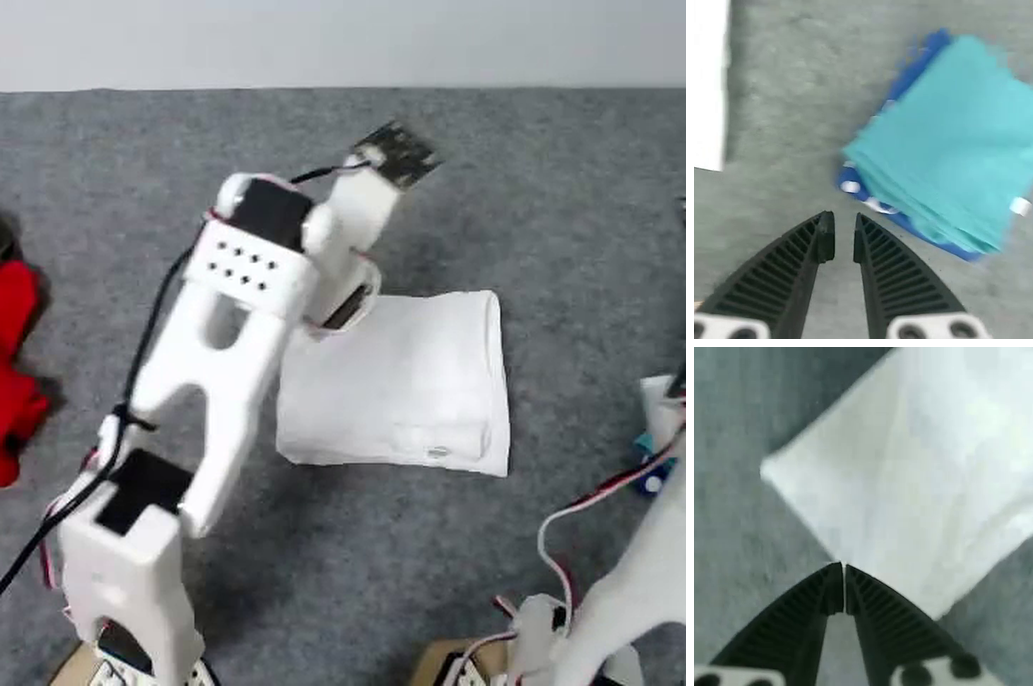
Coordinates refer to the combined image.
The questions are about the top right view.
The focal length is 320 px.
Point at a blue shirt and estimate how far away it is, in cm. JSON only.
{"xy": [923, 52], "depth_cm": 28.5}
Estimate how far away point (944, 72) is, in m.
0.27
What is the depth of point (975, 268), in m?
0.32
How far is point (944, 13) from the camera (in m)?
0.30
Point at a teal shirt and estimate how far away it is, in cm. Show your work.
Position in the image: (962, 141)
Endpoints: (901, 226), (1011, 73)
Apparent size = √((1011 - 901)² + (226 - 73)²) = 188 px
Physical size ≈ 16.2 cm
Distance = focal length × physical size / apparent size = 320 × 16.2 / 188 = 27.6 cm
